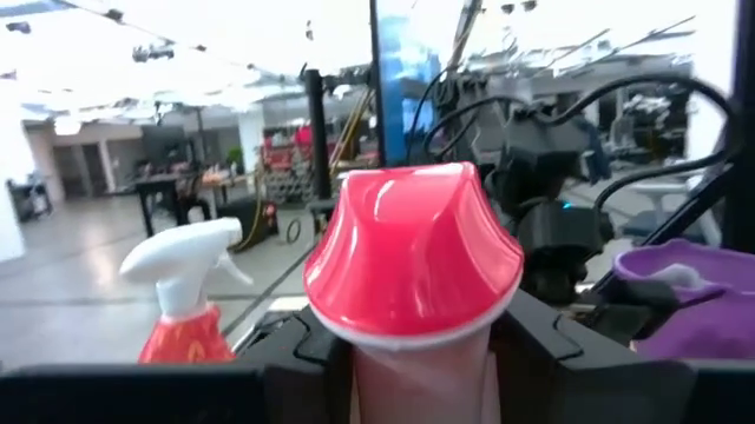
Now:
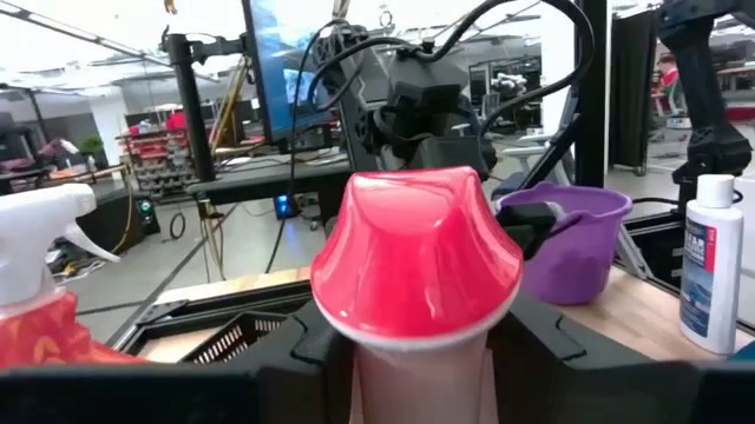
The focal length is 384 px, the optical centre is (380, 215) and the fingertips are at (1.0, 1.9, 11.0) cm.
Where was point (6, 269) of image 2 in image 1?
[178, 285]
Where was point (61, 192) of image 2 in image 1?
[219, 226]
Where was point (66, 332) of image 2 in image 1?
[211, 339]
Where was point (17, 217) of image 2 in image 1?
[189, 245]
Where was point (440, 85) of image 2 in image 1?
[557, 151]
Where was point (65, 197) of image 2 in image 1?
[221, 231]
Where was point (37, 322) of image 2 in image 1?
[192, 329]
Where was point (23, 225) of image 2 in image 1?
[192, 253]
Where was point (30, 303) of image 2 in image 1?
[189, 313]
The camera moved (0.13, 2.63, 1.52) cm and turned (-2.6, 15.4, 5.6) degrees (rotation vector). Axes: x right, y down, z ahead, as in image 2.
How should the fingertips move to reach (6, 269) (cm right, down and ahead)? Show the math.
In image 1: (178, 285)
Lens distortion: small
Corrected for the turn = (178, 285) rotated by (2.6, -15.4, -5.6) degrees = (33, 309)
Parallax in y = 309 - 269 = 40 px
Pixels from centre = 309 - 215 = 94 px
Depth = (focal length * move down - pixels from centre * move ahead) / parallax = (384 * 2.63 - 94 * 1.52) / 40 = (1009.92 - 142.88) / 40 = 867.04 / 40 = 21.7 cm
Right of the camera ~ -21.5 cm
Down from the camera ~ 3.1 cm
Offset = (right, down, depth) - fingertips = (-21.5, 3.1, 21.7) - (1.0, 1.9, 11.0) = (-22.5, 1.2, 10.7) cm
If I closed now, would that point be between the fingertips? no
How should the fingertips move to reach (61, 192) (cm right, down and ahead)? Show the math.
In image 1: (219, 226)
Lens distortion: small
Corrected for the turn = (219, 226) rotated by (2.6, -15.4, -5.6) degrees = (80, 233)
Parallax in y = 233 - 192 = 41 px
Pixels from centre = 233 - 215 = 18 px
Depth = (focal length * move down - pixels from centre * move ahead) / parallax = (384 * 2.63 - 18 * 1.52) / 41 = (1009.92 - 27.36) / 41 = 982.56 / 41 = 24.0 cm
Right of the camera ~ -20.3 cm
Down from the camera ~ -1.5 cm
Offset = (right, down, depth) - fingertips = (-20.3, -1.5, 24.0) - (1.0, 1.9, 11.0) = (-21.3, -3.4, 13.0) cm
If I closed now, would that point be between the fingertips? no
